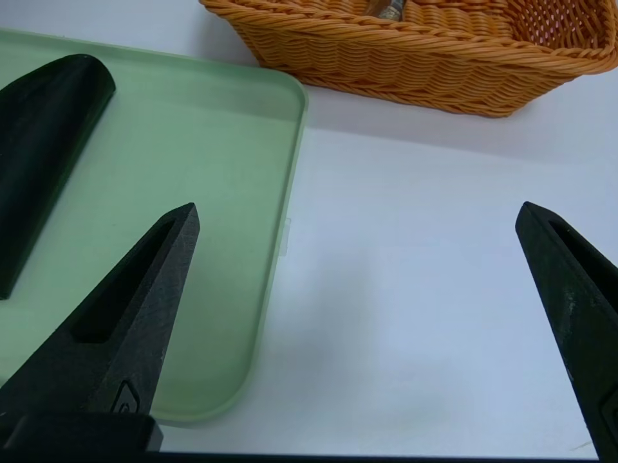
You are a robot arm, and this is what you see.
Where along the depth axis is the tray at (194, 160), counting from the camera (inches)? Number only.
12.4

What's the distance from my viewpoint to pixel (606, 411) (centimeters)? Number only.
7.6

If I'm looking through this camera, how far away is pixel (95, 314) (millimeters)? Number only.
82

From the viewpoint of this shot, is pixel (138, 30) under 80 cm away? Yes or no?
Yes

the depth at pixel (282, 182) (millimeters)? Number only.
310

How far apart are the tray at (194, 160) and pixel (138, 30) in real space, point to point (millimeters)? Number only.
166

